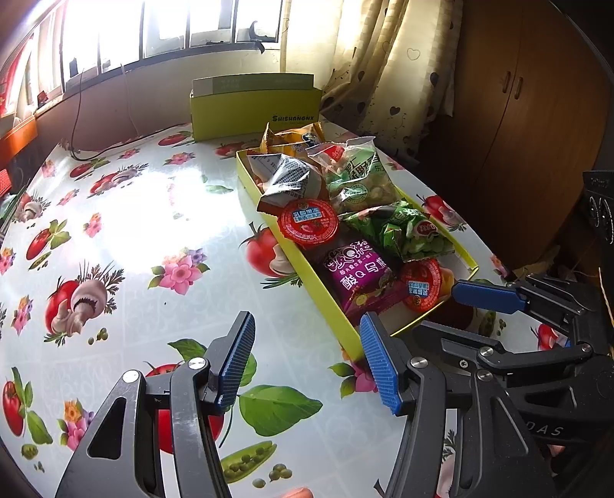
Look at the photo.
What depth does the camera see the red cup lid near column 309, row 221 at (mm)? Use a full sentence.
In this image, the depth of the red cup lid near column 309, row 221 is roughly 183 millimeters.

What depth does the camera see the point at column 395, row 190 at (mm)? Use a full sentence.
In this image, the depth of the point at column 395, row 190 is roughly 212 millimeters.

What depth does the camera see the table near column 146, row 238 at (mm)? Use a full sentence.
In this image, the depth of the table near column 146, row 238 is roughly 214 millimeters.

